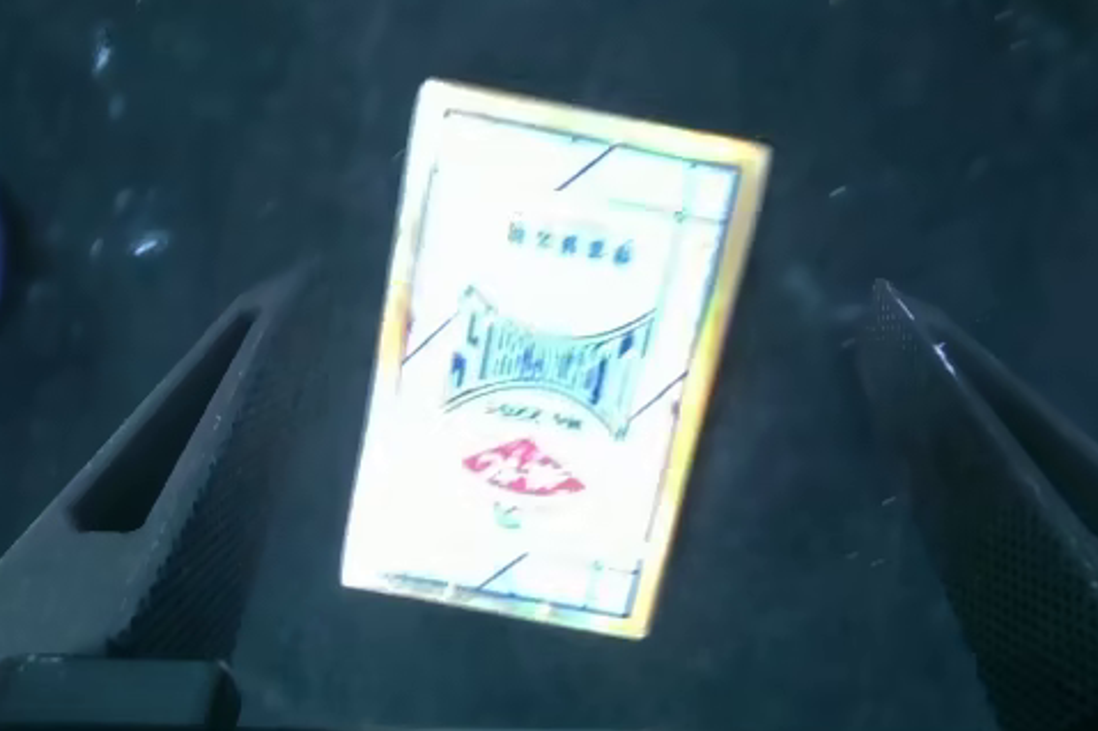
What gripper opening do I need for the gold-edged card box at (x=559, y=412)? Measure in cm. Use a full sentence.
To grasp the gold-edged card box at (x=559, y=412), the gripper must open about 5.9cm.
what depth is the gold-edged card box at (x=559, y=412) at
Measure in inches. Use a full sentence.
The distance between the lens and the gold-edged card box at (x=559, y=412) is 5.2in.
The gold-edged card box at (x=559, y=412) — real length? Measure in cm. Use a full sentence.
Judging from the image, the gold-edged card box at (x=559, y=412) is about 9.3cm long.
